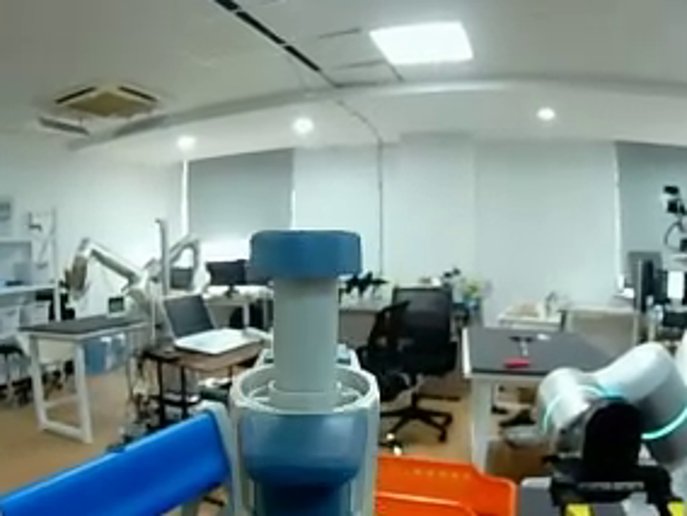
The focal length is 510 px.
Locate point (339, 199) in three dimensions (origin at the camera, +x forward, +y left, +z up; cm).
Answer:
(580.2, 3.5, 65.8)

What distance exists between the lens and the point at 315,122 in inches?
194.82

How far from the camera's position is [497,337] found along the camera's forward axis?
2651mm

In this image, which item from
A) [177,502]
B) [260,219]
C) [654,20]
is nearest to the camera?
[177,502]

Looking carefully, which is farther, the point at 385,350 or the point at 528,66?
the point at 528,66

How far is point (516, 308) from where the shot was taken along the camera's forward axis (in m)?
4.022

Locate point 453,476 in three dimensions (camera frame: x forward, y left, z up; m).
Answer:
(0.781, -0.188, -0.353)

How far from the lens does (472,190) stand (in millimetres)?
5338

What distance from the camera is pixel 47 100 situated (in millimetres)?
3689

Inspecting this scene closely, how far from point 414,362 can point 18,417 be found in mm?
3011

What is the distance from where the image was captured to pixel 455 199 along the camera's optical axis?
536.6 cm

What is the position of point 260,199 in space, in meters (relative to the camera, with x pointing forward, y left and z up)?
(6.104, 0.988, 0.707)

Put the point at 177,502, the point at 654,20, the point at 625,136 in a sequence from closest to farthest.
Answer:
1. the point at 177,502
2. the point at 654,20
3. the point at 625,136

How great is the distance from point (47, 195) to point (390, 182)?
3.675 m

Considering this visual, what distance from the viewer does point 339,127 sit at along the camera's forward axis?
16.963ft

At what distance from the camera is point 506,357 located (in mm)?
2162

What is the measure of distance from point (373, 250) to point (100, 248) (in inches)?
133.21

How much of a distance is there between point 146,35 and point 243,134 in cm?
243.7

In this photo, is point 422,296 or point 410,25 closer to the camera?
point 410,25

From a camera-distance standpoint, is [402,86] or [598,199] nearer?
[402,86]

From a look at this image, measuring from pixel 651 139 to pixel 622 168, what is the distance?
47.3 centimetres

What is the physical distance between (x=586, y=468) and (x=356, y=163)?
17.828 ft

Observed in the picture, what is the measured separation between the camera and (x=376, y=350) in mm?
2865
